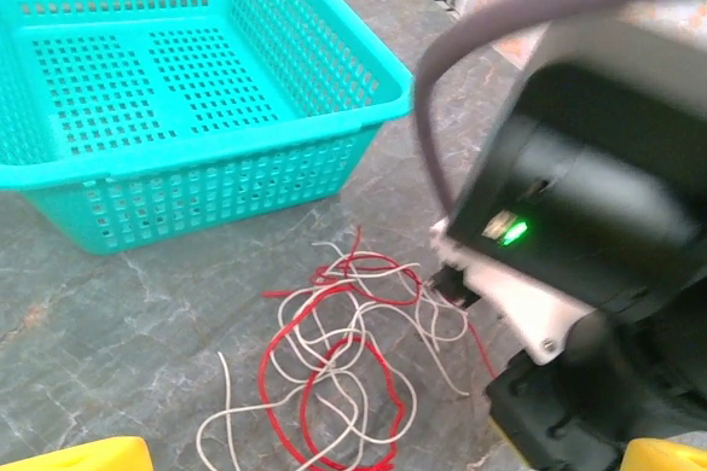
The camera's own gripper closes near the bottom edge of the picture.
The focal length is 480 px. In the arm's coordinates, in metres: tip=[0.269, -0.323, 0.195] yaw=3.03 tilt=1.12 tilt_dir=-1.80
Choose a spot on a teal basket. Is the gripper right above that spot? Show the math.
Teal basket: pixel (181, 189)
Where the gripper would land: below the image
Offset right in the image ~ -0.096 m
Offset up in the image ~ 0.186 m
Image right, in the arm's axes = (cos(yaw), sin(yaw)) = (cos(3.03), sin(3.03)) = (-0.994, 0.111)
Image up, in the arm's axes = (-sin(yaw), cos(yaw)) = (-0.111, -0.994)
Move = offset right * image right + offset up * image up = -0.096 * (-0.994, 0.111) + 0.186 * (-0.111, -0.994) = (0.075, -0.196) m
Goal = tip + move = (0.269, -0.323) + (0.075, -0.196) = (0.344, -0.519) m
Length of the move = sqrt(0.075**2 + (-0.196)**2) = 0.210 m
Lined up (within 0.02 m)? 0.210 >= 0.02, so no
